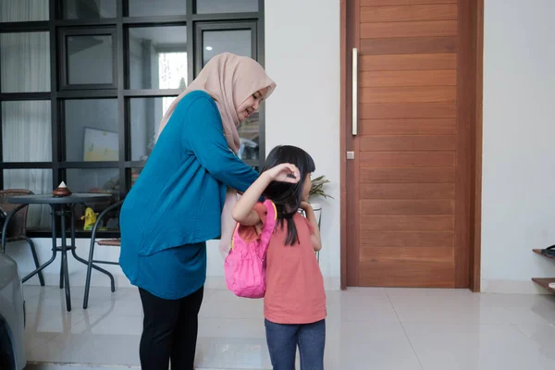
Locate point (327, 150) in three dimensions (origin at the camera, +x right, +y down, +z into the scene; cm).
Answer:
(39, -27, 310)

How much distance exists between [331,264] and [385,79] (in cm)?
150

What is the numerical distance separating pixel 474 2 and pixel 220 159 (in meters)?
2.80

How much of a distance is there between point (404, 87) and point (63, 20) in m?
2.81

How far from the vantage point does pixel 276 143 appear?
3.14 meters

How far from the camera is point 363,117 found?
3180 mm

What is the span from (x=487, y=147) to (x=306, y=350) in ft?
7.79

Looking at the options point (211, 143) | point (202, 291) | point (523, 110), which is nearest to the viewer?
point (211, 143)

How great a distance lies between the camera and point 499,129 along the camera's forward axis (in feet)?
9.80

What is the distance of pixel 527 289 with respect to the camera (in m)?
3.00

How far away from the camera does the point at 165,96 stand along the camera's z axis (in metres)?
3.34

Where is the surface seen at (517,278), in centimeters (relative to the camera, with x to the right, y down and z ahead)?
(179, 70, 301)

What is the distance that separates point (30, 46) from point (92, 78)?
2.06ft

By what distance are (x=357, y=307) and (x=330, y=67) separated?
1.75 m

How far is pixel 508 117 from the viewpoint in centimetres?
298

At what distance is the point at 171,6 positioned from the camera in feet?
10.9

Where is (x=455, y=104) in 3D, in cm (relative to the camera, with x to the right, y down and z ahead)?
(138, -63, 313)

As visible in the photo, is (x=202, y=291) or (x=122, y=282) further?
(x=122, y=282)

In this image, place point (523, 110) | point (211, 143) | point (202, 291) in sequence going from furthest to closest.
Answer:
point (523, 110), point (202, 291), point (211, 143)

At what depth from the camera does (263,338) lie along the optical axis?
220 centimetres

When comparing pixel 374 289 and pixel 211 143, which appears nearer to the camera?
pixel 211 143

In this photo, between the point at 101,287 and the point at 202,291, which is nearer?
the point at 202,291

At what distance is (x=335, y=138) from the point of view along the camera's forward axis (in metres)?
3.09
